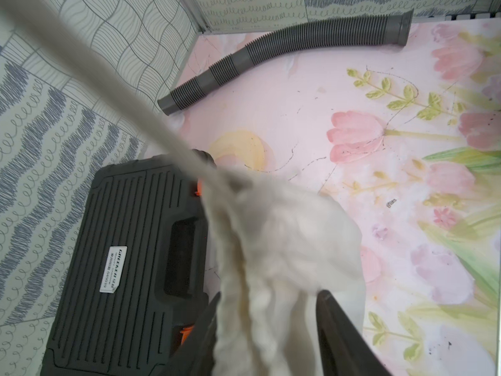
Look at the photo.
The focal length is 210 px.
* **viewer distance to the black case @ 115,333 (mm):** 325
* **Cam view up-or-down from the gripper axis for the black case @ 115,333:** down
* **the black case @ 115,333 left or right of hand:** left
